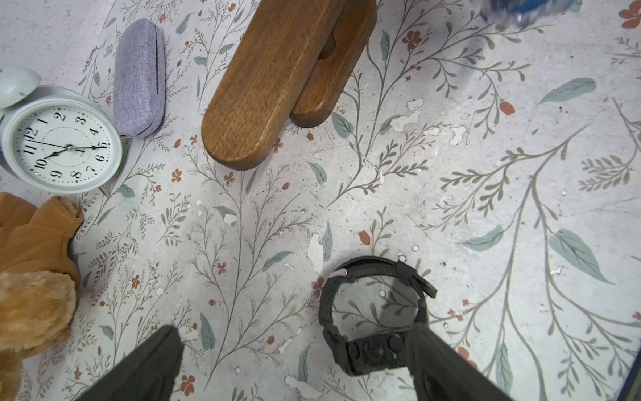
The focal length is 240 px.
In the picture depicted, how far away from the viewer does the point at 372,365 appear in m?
0.14

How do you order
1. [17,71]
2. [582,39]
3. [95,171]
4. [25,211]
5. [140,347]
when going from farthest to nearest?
1. [25,211]
2. [95,171]
3. [17,71]
4. [582,39]
5. [140,347]

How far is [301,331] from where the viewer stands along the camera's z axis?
7.86 inches

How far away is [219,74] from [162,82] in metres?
0.08

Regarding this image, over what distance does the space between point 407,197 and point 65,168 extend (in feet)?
1.17

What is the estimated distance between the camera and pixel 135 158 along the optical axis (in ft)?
0.98

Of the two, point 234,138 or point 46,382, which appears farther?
point 46,382

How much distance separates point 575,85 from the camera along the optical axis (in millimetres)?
171

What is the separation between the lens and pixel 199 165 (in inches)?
10.34

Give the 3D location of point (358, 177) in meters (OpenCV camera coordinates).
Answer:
(0.030, -0.018, 0.206)

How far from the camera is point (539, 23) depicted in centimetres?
18.3

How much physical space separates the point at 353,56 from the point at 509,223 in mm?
166

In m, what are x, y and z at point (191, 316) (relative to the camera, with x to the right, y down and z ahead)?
(-0.130, 0.109, 0.235)

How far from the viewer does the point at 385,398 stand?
0.570 feet

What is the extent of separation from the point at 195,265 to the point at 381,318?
0.18 m

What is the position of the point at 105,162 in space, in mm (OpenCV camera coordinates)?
(-264, -44, 276)

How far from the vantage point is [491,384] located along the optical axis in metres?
0.07

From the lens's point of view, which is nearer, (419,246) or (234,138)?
(234,138)

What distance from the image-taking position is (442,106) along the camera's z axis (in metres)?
0.19

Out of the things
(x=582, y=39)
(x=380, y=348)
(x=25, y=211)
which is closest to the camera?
(x=380, y=348)

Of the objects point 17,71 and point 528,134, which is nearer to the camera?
point 528,134

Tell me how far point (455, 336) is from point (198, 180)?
0.866ft

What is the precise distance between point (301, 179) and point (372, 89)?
0.310ft
